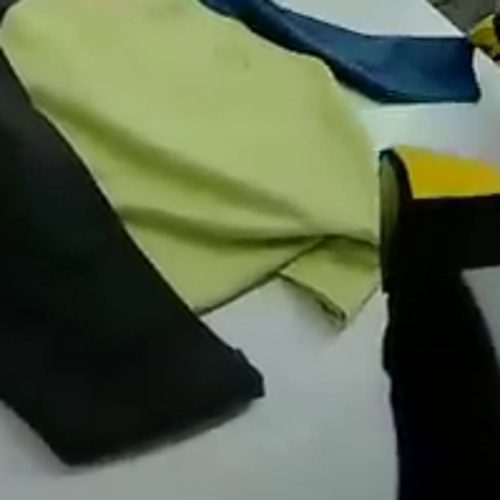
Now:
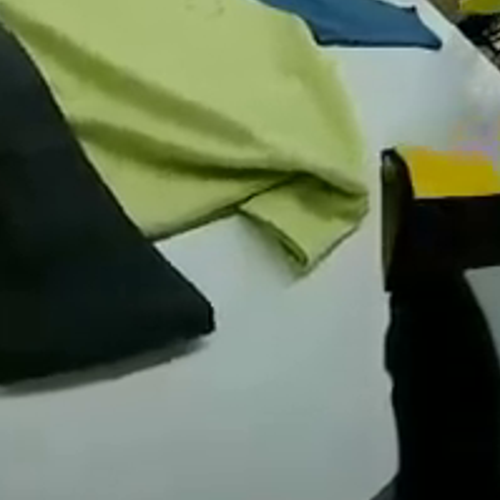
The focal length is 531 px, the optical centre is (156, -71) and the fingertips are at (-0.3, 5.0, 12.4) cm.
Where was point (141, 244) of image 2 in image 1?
[188, 318]
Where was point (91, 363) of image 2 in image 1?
[151, 435]
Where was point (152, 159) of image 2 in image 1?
[193, 236]
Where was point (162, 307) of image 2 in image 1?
[211, 376]
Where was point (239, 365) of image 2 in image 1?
[287, 427]
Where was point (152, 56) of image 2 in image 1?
[184, 126]
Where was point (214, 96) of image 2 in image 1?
[248, 164]
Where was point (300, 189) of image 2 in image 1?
[334, 249]
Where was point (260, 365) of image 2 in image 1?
[305, 424]
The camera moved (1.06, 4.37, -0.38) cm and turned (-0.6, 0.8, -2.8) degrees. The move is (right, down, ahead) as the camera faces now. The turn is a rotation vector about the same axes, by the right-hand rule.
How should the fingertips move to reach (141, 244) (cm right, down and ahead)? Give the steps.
Same point in image 1: (188, 318)
Lens distortion: too large to triangulate
Depth ≈ 20.4 cm
Right of the camera ≈ -0.7 cm
Down from the camera ≈ 13.9 cm
From the fingertips = (right, down, depth) - fingertips = (-0.7, 13.9, 20.4) - (-0.3, 5.0, 12.4) = (-0.4, 8.9, 8.0) cm
Between the fingers? no
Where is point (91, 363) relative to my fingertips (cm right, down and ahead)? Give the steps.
Same point in image 1: (151, 435)
Lens distortion: too large to triangulate
Depth ≈ 14.5 cm
Right of the camera ≈ -2.4 cm
Down from the camera ≈ 15.9 cm
From the fingertips = (right, down, depth) - fingertips = (-2.4, 15.9, 14.5) - (-0.3, 5.0, 12.4) = (-2.1, 10.9, 2.1) cm
Between the fingers? no
